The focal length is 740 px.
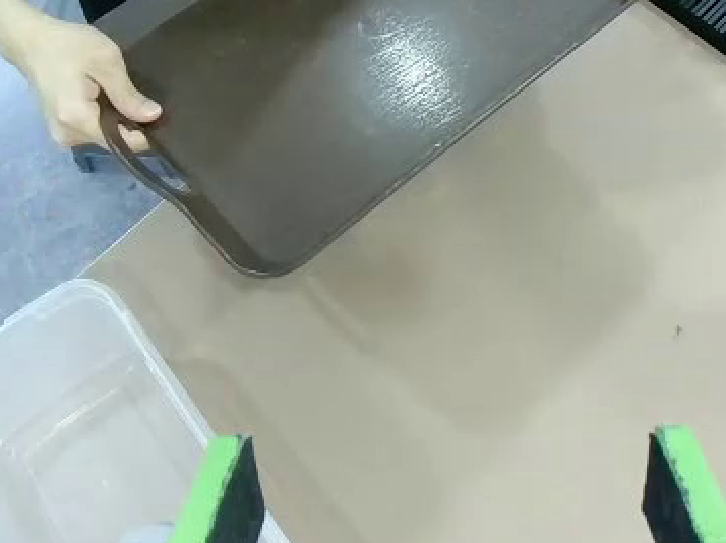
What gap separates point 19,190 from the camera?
1.658 meters

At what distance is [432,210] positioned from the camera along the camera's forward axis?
0.626 meters

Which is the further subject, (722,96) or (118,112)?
(722,96)

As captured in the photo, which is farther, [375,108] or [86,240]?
[86,240]

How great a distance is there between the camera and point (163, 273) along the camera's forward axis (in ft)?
2.020

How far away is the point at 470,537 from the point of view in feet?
1.705

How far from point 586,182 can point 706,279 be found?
139 mm

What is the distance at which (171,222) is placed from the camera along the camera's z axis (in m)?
0.634

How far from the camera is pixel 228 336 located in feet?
1.940

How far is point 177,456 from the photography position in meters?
0.552

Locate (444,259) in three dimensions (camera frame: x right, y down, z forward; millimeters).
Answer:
(67, -10, 609)

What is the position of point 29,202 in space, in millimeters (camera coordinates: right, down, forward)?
(-806, -154, 1645)

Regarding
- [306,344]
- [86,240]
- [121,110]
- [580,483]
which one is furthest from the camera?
[86,240]

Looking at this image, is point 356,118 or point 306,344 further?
point 306,344

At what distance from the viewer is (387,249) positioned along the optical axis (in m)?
0.614

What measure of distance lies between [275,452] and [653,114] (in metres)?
0.462

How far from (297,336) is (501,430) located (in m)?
0.176

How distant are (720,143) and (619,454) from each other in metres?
0.321

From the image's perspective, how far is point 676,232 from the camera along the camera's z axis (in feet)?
1.990

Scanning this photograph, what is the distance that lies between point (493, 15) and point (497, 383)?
28.6cm

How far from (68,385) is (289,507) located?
0.202 metres

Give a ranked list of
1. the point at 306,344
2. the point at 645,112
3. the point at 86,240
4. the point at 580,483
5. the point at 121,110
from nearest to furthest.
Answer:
the point at 121,110, the point at 580,483, the point at 306,344, the point at 645,112, the point at 86,240

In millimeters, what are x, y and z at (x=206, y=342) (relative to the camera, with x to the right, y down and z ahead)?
(-128, 58, 589)
